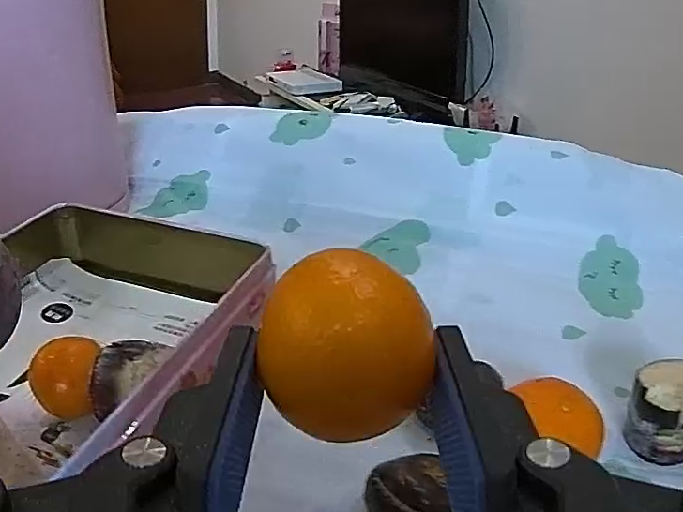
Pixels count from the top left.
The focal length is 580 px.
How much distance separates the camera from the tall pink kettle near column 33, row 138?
Roughly 35.6 centimeters.
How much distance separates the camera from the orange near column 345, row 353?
Roughly 9.8 centimeters.
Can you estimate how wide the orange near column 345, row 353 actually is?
Roughly 3.4 centimeters.
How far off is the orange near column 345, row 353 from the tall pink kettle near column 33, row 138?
Roughly 34.0 centimeters.
